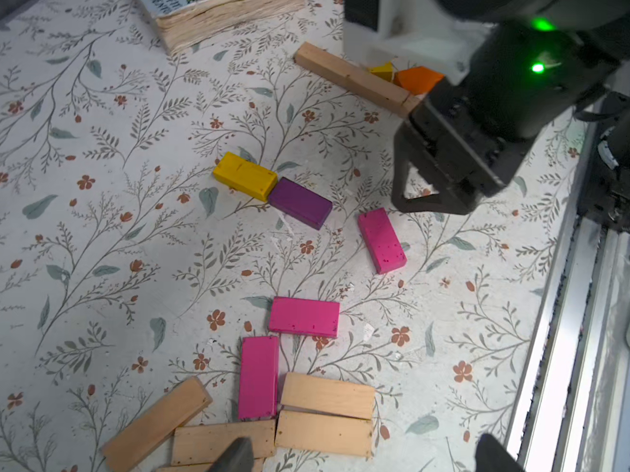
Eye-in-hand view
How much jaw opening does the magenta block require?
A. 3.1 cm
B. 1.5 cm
A. 3.1 cm
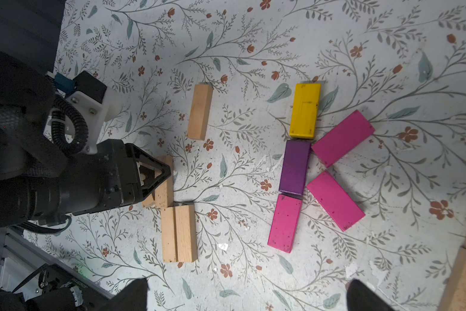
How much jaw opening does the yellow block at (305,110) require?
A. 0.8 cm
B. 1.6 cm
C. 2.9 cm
C. 2.9 cm
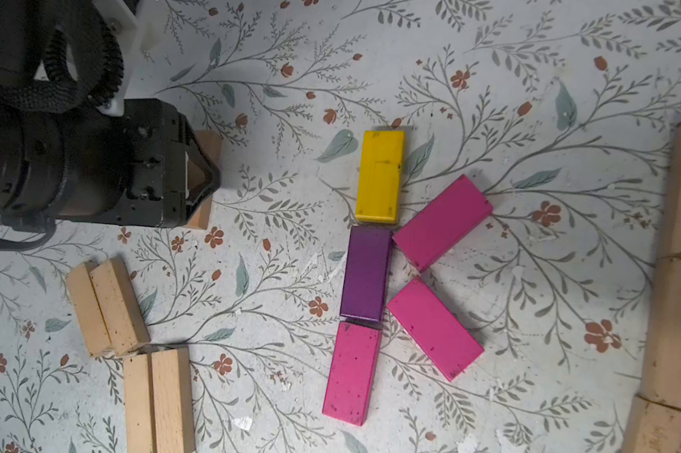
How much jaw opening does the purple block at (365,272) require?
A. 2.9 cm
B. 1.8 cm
A. 2.9 cm
